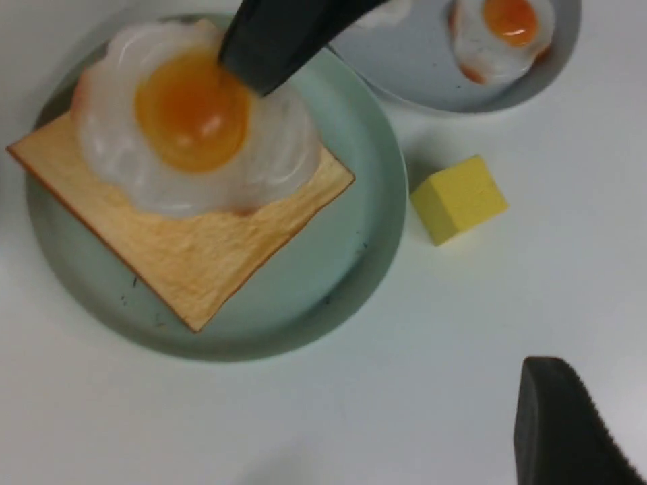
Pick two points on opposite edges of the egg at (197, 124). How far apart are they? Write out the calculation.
Physical span ≈ 6.0 cm
Edge pixels: (132, 203), (236, 78)
Apparent span = √((236 − 132)² + (203 − 78)²) = 163 px
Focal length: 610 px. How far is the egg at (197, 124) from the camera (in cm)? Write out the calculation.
Depth = focal length × physical span / apparent span = 610 × 6.0 / 163 = 22.5 cm
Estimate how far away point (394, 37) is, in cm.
38.0
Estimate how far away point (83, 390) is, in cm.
29.0
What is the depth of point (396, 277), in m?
0.34
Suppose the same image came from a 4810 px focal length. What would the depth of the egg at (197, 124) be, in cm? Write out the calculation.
Depth = focal length × physical span / apparent span = 4810 × 6.0 / 163 = 177.1 cm
